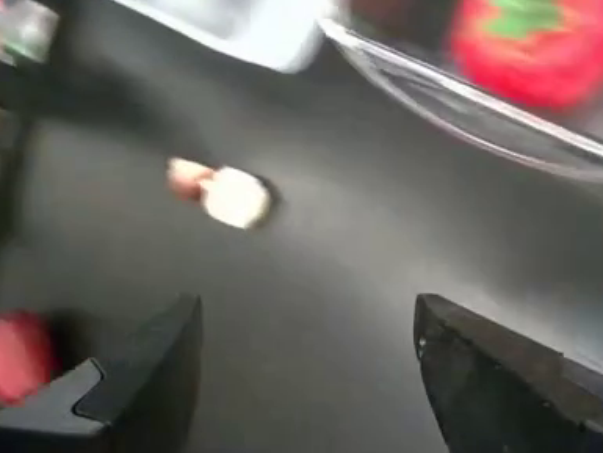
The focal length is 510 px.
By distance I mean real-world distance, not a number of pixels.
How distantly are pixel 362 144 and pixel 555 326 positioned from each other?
144mm

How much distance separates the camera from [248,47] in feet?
1.184

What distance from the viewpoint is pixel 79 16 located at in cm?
47.7

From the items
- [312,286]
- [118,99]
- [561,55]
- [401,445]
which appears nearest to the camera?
[561,55]

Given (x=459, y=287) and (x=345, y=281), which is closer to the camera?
(x=459, y=287)

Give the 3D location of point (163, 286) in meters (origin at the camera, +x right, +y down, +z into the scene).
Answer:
(-0.109, 0.047, 0.394)

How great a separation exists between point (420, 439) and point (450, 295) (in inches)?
3.22

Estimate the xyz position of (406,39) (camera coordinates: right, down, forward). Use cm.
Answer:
(6.0, -10.8, 30.2)

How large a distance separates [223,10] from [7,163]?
29.6cm

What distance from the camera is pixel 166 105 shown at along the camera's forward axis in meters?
0.405

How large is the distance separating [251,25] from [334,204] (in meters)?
0.145

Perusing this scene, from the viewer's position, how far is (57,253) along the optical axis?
47.1 centimetres

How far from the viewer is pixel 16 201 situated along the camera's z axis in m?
0.513

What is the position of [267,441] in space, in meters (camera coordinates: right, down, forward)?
(-0.023, 0.143, 0.335)

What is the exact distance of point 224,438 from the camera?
13.89 inches

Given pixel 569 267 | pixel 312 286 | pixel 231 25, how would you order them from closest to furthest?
pixel 569 267, pixel 312 286, pixel 231 25

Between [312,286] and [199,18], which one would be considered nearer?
[312,286]

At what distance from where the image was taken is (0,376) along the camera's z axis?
407 mm

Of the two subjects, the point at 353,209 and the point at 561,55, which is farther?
the point at 353,209

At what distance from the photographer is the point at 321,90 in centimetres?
33.0

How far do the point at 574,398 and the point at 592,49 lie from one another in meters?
0.179

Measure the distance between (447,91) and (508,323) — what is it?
0.442 feet

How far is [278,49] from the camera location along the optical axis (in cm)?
34.7
